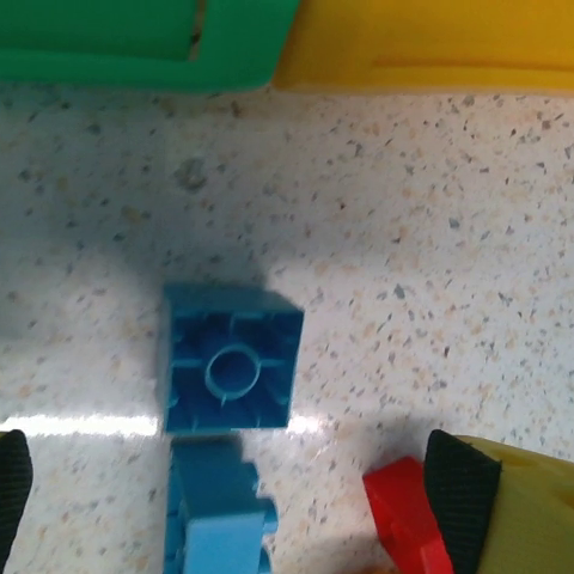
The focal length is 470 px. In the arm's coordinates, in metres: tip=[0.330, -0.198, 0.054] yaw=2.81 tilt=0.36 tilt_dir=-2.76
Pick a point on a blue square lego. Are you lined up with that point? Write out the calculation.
Blue square lego: pixel (231, 373)
Spot straight below the gripper: (203, 407)
Gap right in the image ≈ 0.007 m
Gap up in the image ≈ 0.008 m
Image right, in the arm's axes = (cos(yaw), sin(yaw)) = (cos(2.81), sin(2.81)) = (-0.946, 0.326)
Image up, in the arm's axes = (-sin(yaw), cos(yaw)) = (-0.326, -0.946)
Move = gap right × image right + gap up × image up = 0.007 × (-0.946, 0.326) + 0.008 × (-0.326, -0.946) = (-0.009, -0.005) m
Target = tip + move = (0.330, -0.198) + (-0.009, -0.005) = (0.321, -0.203) m
Length of the move = √((-0.009)² + (-0.005)²) = 0.010 m
Lined up (within 0.02 m)? 0.010 < 0.02, so yes
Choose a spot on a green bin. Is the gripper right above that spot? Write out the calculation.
Green bin: pixel (53, 41)
Spot straight below the gripper: (203, 407)
Gap right in the image ≈ -0.027 m
Gap up in the image ≈ 0.076 m
Image right, in the arm's axes = (cos(yaw), sin(yaw)) = (cos(2.81), sin(2.81)) = (-0.946, 0.326)
Image up, in the arm's axes = (-sin(yaw), cos(yaw)) = (-0.326, -0.946)
Move = gap right × image right + gap up × image up = -0.027 × (-0.946, 0.326) + 0.076 × (-0.326, -0.946) = (0.001, -0.081) m
Target = tip + move = (0.330, -0.198) + (0.001, -0.081) = (0.331, -0.279) m
Length of the move = √(0.001² + (-0.081)²) = 0.081 m
Lined up (within 0.02 m)? 0.081 ≥ 0.02, so no
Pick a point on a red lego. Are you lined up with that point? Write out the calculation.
Red lego: pixel (409, 527)
Spot straight below the gripper: (203, 407)
Gap right in the image ≈ 0.061 m
Gap up in the image ≈ -0.047 m
Image right, in the arm's axes = (cos(yaw), sin(yaw)) = (cos(2.81), sin(2.81)) = (-0.946, 0.326)
Image up, in the arm's axes = (-sin(yaw), cos(yaw)) = (-0.326, -0.946)
Move = gap right × image right + gap up × image up = 0.061 × (-0.946, 0.326) + (-0.047) × (-0.326, -0.946) = (-0.042, 0.064) m
Target = tip + move = (0.330, -0.198) + (-0.042, 0.064) = (0.288, -0.134) m
Length of the move = √((-0.042)² + 0.064²) = 0.077 m
Lined up (within 0.02 m)? 0.077 ≥ 0.02, so no
